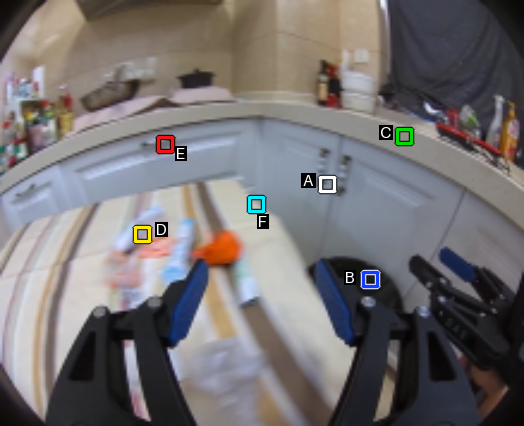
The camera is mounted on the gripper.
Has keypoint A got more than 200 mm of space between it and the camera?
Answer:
yes
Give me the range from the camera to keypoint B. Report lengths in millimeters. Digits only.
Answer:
473
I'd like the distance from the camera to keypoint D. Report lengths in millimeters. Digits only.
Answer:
262
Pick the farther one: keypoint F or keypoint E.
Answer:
keypoint E
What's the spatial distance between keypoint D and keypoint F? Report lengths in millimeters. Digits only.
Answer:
221
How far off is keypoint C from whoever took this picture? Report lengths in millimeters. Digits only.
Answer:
312
